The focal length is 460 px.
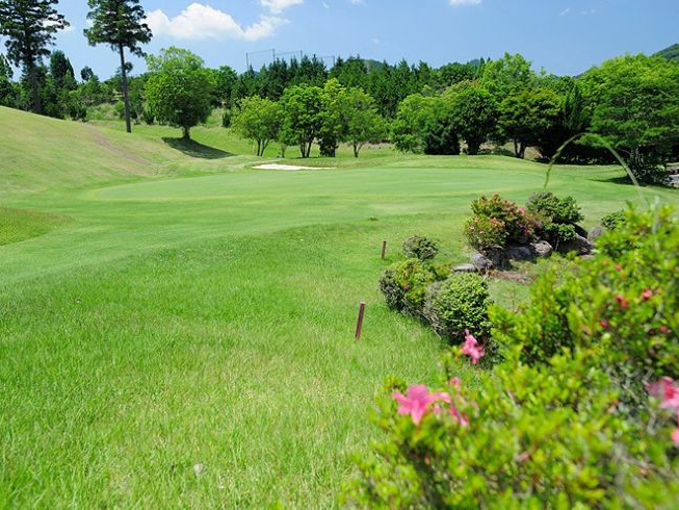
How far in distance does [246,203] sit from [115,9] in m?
49.4

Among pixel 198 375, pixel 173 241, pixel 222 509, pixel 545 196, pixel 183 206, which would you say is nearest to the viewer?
pixel 222 509

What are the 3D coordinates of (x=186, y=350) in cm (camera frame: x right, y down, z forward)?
(-185, 115, 546)

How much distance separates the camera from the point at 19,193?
29.1 m

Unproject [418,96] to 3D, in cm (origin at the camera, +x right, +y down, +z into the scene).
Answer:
(1274, -2569, 7496)

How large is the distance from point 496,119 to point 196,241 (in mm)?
56578

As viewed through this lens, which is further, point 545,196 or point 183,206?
point 183,206

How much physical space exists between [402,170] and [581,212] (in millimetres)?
19413

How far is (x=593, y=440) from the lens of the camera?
4.84 ft

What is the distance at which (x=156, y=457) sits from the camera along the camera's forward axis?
3354 millimetres

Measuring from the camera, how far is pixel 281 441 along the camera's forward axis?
3.64 metres

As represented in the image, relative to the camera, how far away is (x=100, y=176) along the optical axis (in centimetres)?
3666

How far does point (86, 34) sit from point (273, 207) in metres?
51.6

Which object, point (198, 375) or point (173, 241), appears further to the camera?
point (173, 241)

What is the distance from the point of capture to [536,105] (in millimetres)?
55761

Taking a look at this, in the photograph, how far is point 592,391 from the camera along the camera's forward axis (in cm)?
193

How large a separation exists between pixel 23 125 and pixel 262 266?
45.3m

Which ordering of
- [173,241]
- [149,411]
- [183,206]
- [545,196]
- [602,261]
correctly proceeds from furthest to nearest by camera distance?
1. [183,206]
2. [545,196]
3. [173,241]
4. [149,411]
5. [602,261]

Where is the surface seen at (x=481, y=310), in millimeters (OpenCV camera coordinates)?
(1960, 768, 6427)

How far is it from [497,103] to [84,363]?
62757 mm

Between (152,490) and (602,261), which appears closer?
(602,261)

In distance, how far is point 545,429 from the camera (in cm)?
150

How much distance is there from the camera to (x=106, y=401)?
13.6 feet
